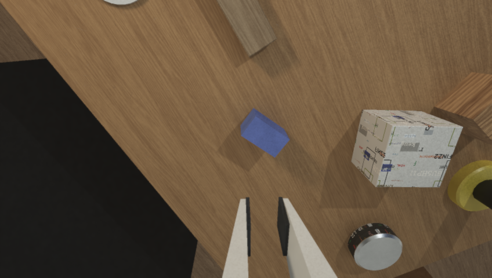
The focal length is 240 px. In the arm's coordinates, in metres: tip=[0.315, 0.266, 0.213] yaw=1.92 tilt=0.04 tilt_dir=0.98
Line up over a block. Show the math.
Block: pixel (264, 132)
Where the gripper would land: (244, 97)
Gap right in the picture ~ 0.024 m
Gap up in the picture ~ -0.039 m
Picture right, in the arm's axes = (cos(yaw), sin(yaw)) = (cos(1.92), sin(1.92)) = (-0.342, 0.940)
Picture up, in the arm's axes = (-sin(yaw), cos(yaw)) = (-0.940, -0.342)
Move = gap right * picture right + gap up * picture up = 0.024 * (-0.342, 0.940) + (-0.039) * (-0.940, -0.342) = (0.028, 0.036) m
Goal = tip + move = (0.315, 0.266) + (0.028, 0.036) = (0.343, 0.302) m
Length of the move = sqrt(0.028**2 + 0.036**2) = 0.046 m
Lined up before the move (within 0.02 m)? 0.046 >= 0.02, so no
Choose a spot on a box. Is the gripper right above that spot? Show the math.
Box: pixel (404, 147)
Where the gripper would land: (244, 97)
Gap right in the picture ~ 0.195 m
Gap up in the picture ~ -0.047 m
Picture right, in the arm's axes = (cos(yaw), sin(yaw)) = (cos(1.92), sin(1.92)) = (-0.342, 0.940)
Picture up, in the arm's axes = (-sin(yaw), cos(yaw)) = (-0.940, -0.342)
Move = gap right * picture right + gap up * picture up = 0.195 * (-0.342, 0.940) + (-0.047) * (-0.940, -0.342) = (-0.023, 0.199) m
Goal = tip + move = (0.315, 0.266) + (-0.023, 0.199) = (0.292, 0.465) m
Length of the move = sqrt((-0.023)**2 + 0.199**2) = 0.200 m
Lined up (within 0.02 m)? 0.200 >= 0.02, so no
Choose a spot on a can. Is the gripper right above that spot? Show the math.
Can: pixel (375, 246)
Where the gripper would land: (244, 97)
Gap right in the picture ~ 0.222 m
Gap up in the picture ~ -0.251 m
Picture right, in the arm's axes = (cos(yaw), sin(yaw)) = (cos(1.92), sin(1.92)) = (-0.342, 0.940)
Picture up, in the arm's axes = (-sin(yaw), cos(yaw)) = (-0.940, -0.342)
Move = gap right * picture right + gap up * picture up = 0.222 * (-0.342, 0.940) + (-0.251) * (-0.940, -0.342) = (0.160, 0.295) m
Goal = tip + move = (0.315, 0.266) + (0.160, 0.295) = (0.475, 0.561) m
Length of the move = sqrt(0.160**2 + 0.295**2) = 0.336 m
Lined up (within 0.02 m)? 0.336 >= 0.02, so no
